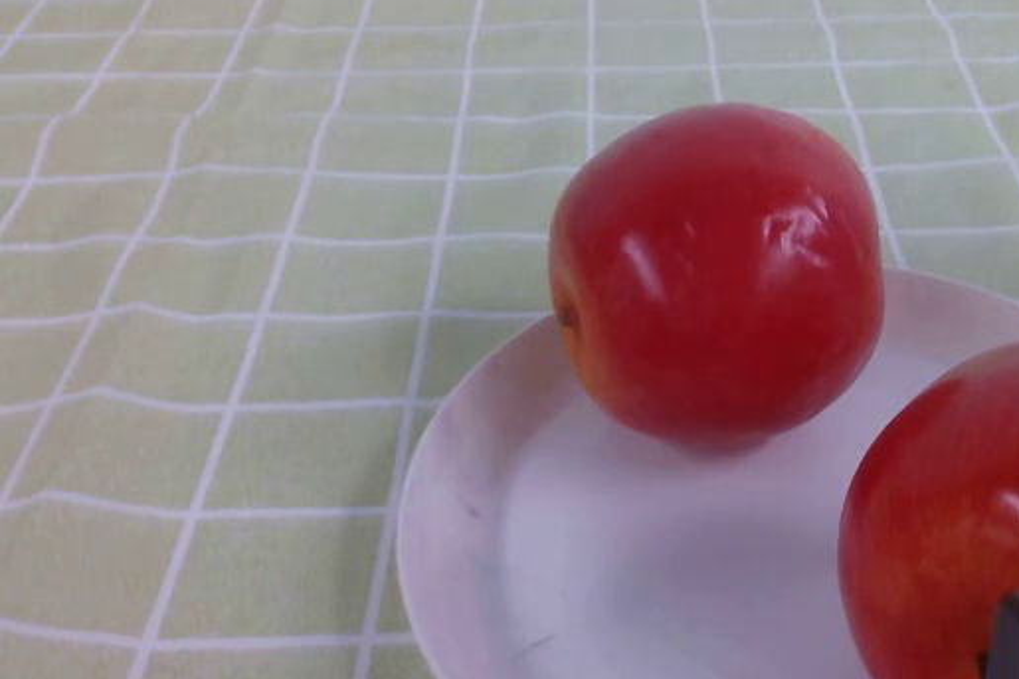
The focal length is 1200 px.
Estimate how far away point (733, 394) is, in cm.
26.1
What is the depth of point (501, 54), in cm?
48.3
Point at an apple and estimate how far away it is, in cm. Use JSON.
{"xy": [719, 272], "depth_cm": 24.5}
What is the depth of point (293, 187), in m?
0.411
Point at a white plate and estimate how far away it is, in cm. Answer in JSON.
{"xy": [622, 598], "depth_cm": 27.1}
